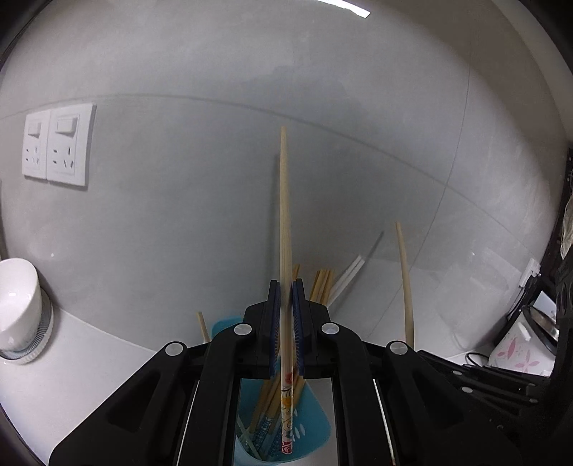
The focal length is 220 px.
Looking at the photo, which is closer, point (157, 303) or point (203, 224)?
point (203, 224)

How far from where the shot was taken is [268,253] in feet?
0.673

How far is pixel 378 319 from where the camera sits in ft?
0.892

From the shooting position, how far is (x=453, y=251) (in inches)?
9.65

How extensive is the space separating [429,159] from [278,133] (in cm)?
16.0

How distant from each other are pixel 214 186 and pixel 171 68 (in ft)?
0.390

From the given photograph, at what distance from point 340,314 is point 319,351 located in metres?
0.201

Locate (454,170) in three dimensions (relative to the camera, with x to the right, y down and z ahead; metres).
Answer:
(0.198, -0.077, 0.195)

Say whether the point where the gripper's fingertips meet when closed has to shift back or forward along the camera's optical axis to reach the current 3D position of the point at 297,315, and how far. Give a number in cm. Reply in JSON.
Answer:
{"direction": "back", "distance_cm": 4.0}

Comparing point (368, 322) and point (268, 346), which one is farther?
point (368, 322)

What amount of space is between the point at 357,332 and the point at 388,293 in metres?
0.075

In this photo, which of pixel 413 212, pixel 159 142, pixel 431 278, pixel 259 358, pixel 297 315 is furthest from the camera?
pixel 431 278

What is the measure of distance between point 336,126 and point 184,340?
0.996 feet

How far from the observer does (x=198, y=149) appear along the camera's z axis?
159 millimetres

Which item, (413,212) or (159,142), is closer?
(159,142)

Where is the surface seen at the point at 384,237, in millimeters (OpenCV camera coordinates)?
(102, 3, 216)

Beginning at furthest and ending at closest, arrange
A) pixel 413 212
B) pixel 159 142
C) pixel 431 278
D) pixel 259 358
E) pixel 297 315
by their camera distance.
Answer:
1. pixel 431 278
2. pixel 413 212
3. pixel 159 142
4. pixel 297 315
5. pixel 259 358

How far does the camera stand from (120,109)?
0.129 meters

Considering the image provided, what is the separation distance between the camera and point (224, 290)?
0.216 m

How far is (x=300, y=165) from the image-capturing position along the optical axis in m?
0.177

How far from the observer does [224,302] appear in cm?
22.2

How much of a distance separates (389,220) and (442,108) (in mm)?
149

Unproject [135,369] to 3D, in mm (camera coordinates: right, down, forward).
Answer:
(-218, 192, 207)

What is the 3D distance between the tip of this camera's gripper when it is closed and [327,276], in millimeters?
84

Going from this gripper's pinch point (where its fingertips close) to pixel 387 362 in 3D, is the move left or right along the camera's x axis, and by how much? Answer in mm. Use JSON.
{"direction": "right", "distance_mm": 35}

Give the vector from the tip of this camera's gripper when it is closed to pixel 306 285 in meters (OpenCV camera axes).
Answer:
(0.019, 0.018, 0.094)

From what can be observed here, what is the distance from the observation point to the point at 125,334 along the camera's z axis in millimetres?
231
